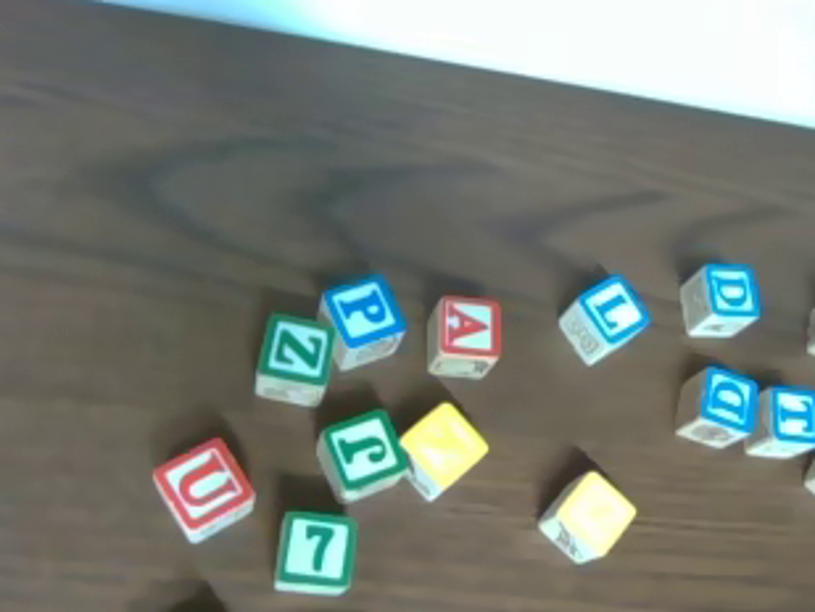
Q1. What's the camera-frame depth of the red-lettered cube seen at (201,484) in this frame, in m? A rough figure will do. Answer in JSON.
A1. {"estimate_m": 0.35}

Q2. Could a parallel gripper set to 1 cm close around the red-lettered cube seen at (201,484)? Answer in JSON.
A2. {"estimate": false}

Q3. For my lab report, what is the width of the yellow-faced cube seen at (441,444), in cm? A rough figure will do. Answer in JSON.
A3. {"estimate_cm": 4}

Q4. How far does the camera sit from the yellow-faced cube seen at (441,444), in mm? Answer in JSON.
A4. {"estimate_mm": 387}

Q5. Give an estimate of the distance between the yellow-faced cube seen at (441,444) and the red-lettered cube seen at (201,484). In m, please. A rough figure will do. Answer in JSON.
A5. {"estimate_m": 0.10}

